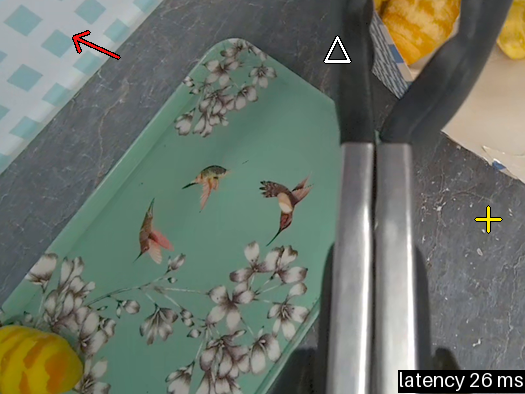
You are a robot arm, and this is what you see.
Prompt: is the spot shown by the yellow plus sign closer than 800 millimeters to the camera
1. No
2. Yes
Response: 2.

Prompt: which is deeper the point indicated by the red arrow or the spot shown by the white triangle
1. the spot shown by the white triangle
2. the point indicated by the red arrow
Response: 2.

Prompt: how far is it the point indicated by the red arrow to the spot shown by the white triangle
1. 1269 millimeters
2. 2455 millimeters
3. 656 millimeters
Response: 3.

